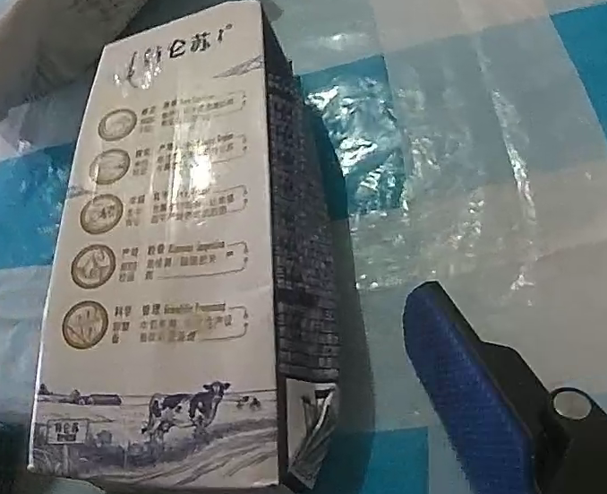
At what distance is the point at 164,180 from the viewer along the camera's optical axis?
0.127 m

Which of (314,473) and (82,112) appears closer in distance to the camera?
(314,473)

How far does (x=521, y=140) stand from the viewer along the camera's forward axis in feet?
0.459

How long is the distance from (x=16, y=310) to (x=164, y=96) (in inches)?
3.63

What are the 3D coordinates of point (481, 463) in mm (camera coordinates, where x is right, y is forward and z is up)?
(31, 86, -38)

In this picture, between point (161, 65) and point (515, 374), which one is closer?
point (515, 374)

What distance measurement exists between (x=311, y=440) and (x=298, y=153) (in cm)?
7.3

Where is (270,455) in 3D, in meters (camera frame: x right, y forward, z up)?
(-0.004, 0.095, -0.038)

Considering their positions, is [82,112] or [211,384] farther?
[82,112]

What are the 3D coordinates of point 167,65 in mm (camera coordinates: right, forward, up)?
(-38, 146, 51)

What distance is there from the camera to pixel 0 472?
0.141 metres

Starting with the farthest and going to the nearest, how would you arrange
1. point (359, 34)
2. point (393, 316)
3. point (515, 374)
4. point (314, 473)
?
1. point (359, 34)
2. point (393, 316)
3. point (314, 473)
4. point (515, 374)

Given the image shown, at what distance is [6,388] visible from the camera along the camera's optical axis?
15.6 centimetres

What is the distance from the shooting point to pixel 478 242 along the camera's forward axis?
0.434 ft

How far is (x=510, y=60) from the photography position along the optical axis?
0.152m

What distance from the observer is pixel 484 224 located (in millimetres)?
134

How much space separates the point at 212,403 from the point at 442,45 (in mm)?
126

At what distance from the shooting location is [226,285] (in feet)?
0.366

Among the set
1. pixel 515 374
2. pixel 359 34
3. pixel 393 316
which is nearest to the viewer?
pixel 515 374

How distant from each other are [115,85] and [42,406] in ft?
0.304

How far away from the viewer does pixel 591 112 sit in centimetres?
13.5

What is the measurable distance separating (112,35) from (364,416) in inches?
7.14
